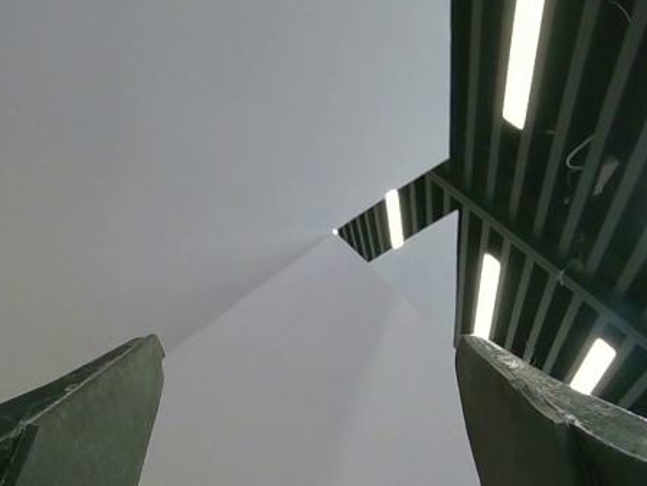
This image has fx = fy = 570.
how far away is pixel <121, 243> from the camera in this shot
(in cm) Its depth is about 76.7 centimetres.
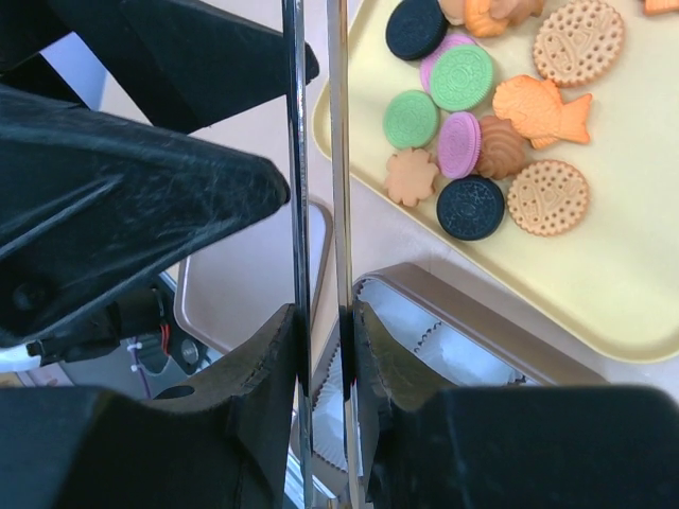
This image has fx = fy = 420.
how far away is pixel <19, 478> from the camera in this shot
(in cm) Its depth is about 2.9 centimetres.
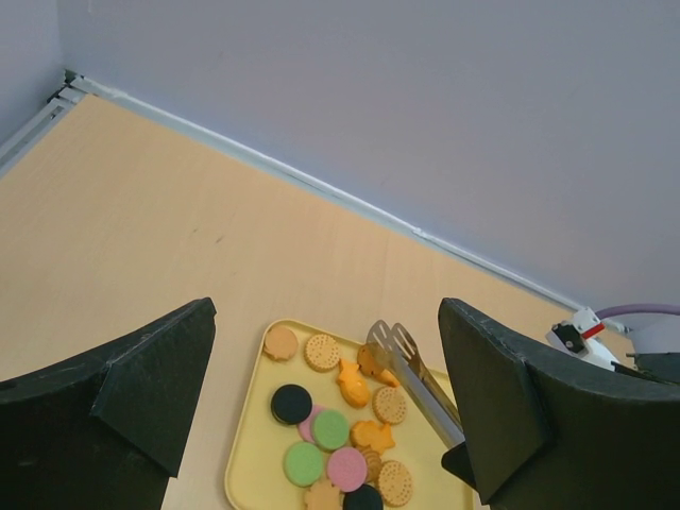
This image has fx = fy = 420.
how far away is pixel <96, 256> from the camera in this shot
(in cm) Its depth is about 48.0 centimetres.
